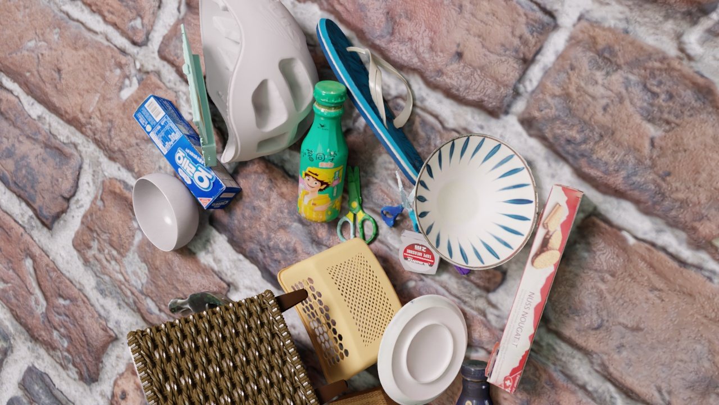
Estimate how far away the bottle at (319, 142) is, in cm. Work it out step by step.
Edge pixels: (333, 81), (316, 222)
Real span ≈ 20.5 cm
Span in pixels = √((333 - 316)² + (222 - 81)²) = 142 px
Focal length ≈ 520 px
Distance = focal length · real span / span in pixels = 520 · 20.5 / 142 = 75.1 cm
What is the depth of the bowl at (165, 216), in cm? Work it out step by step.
Edge pixels: (166, 173), (166, 251)
Real span ≈ 13.4 cm
Span in pixels = 251 - 173 = 78 px
Distance = focal length · real span / span in pixels = 520 · 13.4 / 78 = 89.3 cm
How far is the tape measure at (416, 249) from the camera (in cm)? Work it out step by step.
Edge pixels: (419, 233), (419, 273)
Real span ≈ 5.9 cm
Span in pixels = 273 - 233 = 40 px
Distance = focal length · real span / span in pixels = 520 · 5.9 / 40 = 76.7 cm
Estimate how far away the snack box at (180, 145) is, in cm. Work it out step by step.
Edge pixels: (144, 100), (227, 204)
Real span ≈ 23.0 cm
Span in pixels = √((227 - 144)² + (204 - 100)²) = 133 px
Distance = focal length · real span / span in pixels = 520 · 23.0 / 133 = 89.9 cm
